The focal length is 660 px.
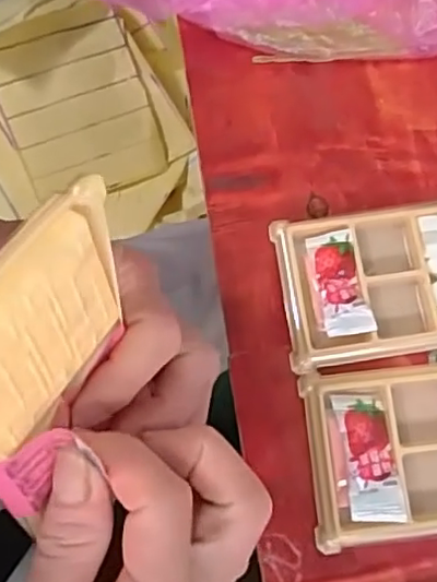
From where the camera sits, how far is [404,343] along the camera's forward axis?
341 millimetres

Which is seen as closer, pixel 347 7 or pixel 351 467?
pixel 351 467

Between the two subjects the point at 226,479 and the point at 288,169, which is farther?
the point at 288,169

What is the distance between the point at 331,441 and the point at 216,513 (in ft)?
0.381

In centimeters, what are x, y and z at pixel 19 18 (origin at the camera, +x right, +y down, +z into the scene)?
(-23.1, -31.8, 75.6)

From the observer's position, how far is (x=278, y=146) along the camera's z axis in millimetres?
371

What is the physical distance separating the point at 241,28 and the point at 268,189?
0.311 ft

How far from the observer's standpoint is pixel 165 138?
2.801 ft

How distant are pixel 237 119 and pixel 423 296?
0.144 m

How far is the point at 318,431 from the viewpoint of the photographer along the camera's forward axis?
0.336 m

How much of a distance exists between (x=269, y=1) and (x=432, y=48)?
105mm

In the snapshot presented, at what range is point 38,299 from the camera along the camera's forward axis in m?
0.193

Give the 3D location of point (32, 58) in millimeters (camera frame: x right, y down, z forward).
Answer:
(-228, -287, 804)

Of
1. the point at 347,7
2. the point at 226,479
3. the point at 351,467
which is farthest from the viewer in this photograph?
the point at 347,7

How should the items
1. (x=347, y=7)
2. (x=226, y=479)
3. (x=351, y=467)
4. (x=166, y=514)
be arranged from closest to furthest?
(x=166, y=514)
(x=226, y=479)
(x=351, y=467)
(x=347, y=7)

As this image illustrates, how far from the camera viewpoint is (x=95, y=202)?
0.682 feet

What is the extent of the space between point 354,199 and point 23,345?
223mm

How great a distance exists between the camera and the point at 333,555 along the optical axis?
329 millimetres

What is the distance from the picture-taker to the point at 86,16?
0.805m

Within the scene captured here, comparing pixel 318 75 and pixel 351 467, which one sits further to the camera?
pixel 318 75

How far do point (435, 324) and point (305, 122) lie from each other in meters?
0.134

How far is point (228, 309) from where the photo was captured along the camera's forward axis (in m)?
0.358

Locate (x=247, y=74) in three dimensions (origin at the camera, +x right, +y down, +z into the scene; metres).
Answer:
(0.017, -0.128, 0.382)
